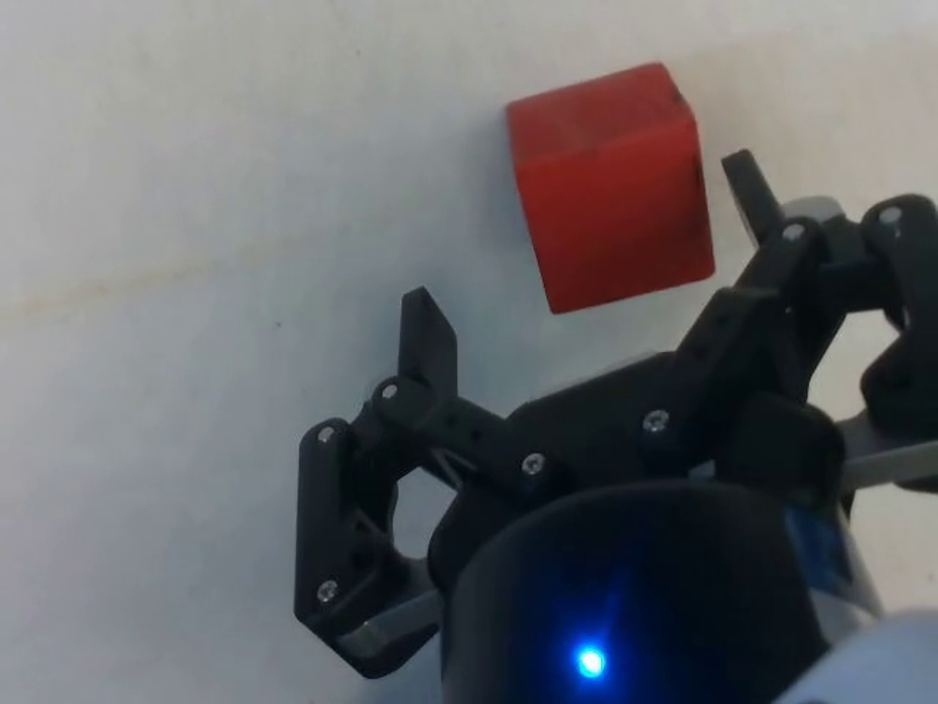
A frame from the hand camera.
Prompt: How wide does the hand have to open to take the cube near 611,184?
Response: 4.8cm

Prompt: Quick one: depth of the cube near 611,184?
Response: 23.9cm

